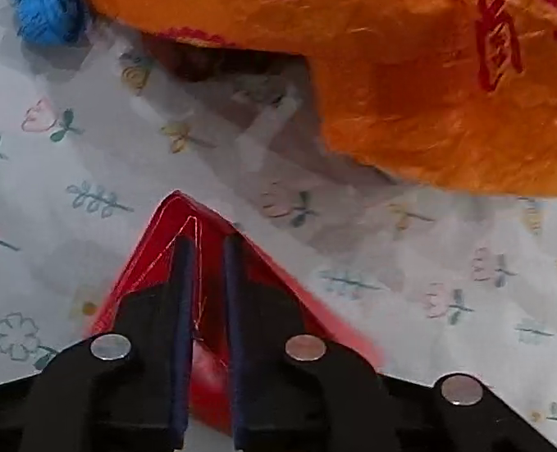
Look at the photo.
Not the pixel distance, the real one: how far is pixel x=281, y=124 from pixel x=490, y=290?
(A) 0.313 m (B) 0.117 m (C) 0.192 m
B
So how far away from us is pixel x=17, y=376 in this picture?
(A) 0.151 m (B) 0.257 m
A
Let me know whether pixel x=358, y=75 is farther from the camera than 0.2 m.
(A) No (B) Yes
A
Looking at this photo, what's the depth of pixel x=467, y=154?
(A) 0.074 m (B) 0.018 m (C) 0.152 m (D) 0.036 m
C
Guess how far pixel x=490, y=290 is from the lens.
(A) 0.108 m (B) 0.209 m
B
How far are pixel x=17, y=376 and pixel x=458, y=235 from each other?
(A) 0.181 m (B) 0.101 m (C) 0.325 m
A
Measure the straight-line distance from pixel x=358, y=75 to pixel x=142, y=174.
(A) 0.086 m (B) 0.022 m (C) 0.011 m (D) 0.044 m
A
